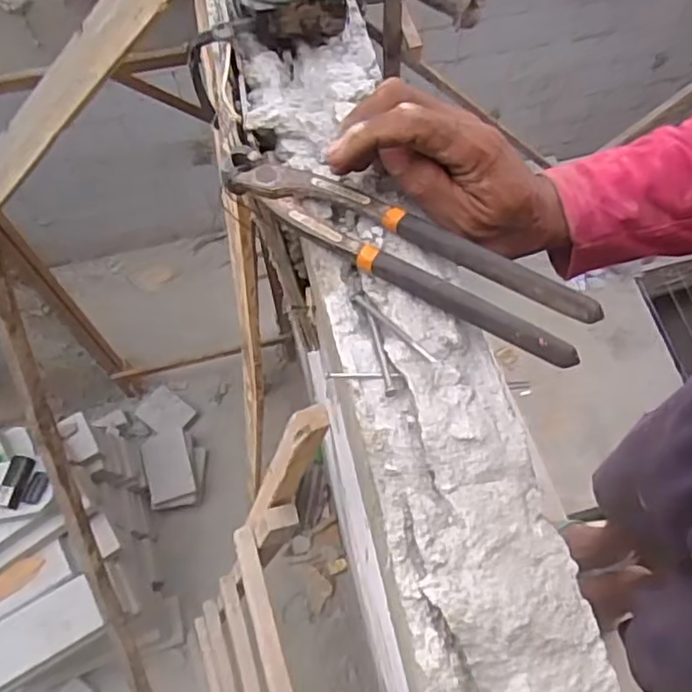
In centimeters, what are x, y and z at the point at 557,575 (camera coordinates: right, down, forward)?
(9.6, 10.2, 28.8)

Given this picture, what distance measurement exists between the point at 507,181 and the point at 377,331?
0.358ft

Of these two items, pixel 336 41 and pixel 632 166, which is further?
pixel 336 41

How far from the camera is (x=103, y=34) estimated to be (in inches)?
57.47

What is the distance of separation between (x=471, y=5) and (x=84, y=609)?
2628mm

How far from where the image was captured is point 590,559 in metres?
1.213

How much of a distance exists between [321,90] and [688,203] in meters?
0.241

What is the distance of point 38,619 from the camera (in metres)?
2.477

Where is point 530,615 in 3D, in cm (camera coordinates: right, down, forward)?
(8.0, 11.4, 27.6)

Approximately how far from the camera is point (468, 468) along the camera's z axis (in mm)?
308

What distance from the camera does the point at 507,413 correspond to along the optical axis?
320 mm

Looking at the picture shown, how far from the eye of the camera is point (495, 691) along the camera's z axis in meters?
0.279

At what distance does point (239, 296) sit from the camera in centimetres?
137.3

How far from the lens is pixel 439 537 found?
29.7 cm

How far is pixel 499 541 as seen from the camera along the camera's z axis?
0.966ft

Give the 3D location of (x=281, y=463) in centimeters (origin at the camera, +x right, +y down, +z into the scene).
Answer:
(-9.2, 17.8, 101.8)

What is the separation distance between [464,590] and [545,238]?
208 millimetres

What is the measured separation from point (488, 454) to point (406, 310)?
86 mm

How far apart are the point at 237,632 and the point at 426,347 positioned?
1480 mm
